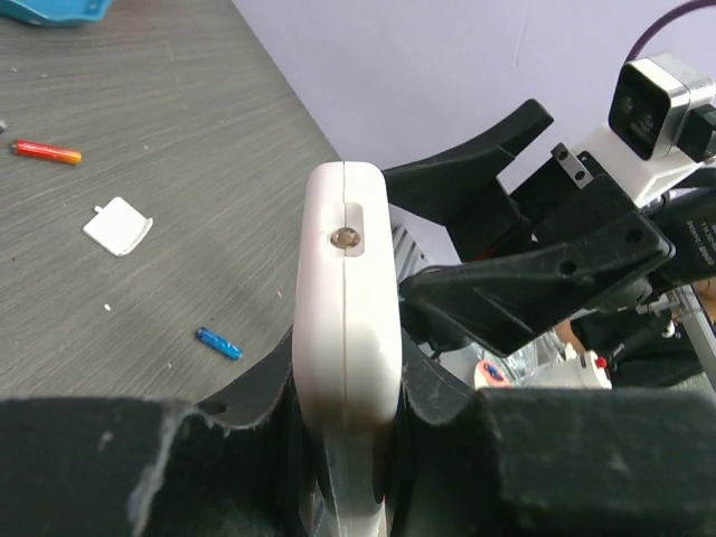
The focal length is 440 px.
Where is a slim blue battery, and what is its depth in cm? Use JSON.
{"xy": [205, 335], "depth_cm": 36.5}
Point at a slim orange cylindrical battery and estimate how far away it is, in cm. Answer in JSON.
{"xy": [34, 150], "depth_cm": 31.3}
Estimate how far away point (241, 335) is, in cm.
40.6
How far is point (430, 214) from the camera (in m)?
0.301
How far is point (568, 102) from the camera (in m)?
0.671
